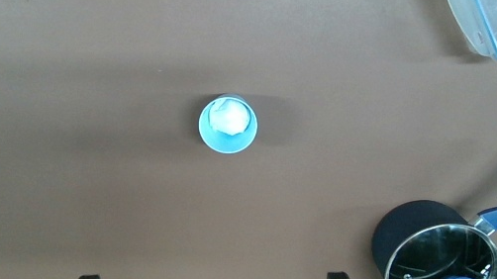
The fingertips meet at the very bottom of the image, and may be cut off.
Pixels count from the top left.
Question: As viewed from the wrist camera, by how much is the light-blue cup located at <224, 142> above or below the gripper's line? Use centimeters. Tell me briefly.
Answer: Move 0.8 centimeters up.

Question: Robot, how far forward along the gripper's pointing direction is the light-blue cup located at <224, 142> from your fingertips? Use centimeters. Tell me briefly.
Answer: The light-blue cup located at <224, 142>: 39.9 centimeters.

